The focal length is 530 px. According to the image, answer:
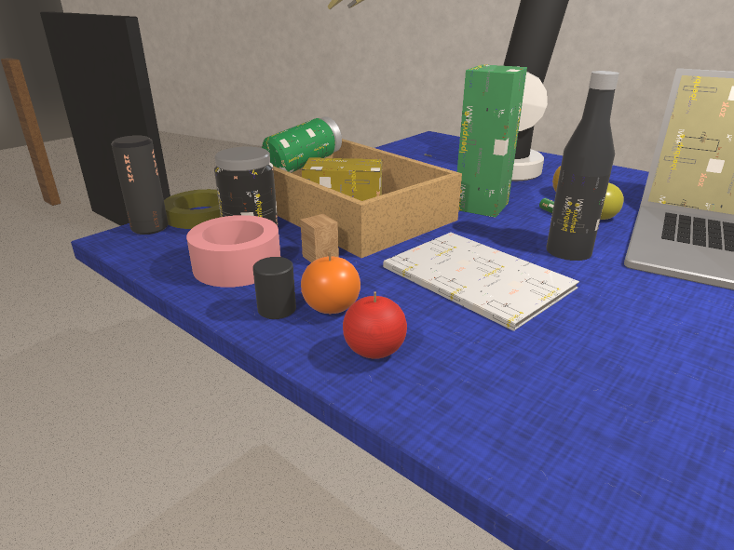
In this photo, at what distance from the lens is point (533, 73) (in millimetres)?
924

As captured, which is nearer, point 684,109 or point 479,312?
point 479,312

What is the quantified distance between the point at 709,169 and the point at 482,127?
0.344 metres

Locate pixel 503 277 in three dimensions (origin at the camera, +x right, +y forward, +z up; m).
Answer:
(0.165, 0.640, -0.003)

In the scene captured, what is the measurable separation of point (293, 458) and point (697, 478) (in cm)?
122.1

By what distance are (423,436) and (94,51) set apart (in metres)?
2.598

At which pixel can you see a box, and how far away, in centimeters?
(489,137), 78.4 centimeters

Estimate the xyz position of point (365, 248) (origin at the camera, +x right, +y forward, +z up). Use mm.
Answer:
(-2, 705, 35)

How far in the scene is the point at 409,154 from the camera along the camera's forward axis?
1.157m

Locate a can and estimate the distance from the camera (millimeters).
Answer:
(140,183), 734 millimeters

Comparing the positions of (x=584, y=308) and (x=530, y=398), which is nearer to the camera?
(x=530, y=398)

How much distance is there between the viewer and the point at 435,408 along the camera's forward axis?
1.485 ft

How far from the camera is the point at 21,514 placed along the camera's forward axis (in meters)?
1.306

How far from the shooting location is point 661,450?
1.349 feet

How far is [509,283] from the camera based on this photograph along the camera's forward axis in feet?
2.058

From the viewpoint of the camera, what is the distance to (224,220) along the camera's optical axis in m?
0.697

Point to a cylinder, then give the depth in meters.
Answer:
[275, 288], 0.554 meters

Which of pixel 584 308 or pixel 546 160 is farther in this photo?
pixel 546 160

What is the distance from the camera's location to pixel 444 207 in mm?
790

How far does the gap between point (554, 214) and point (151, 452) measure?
1297 millimetres
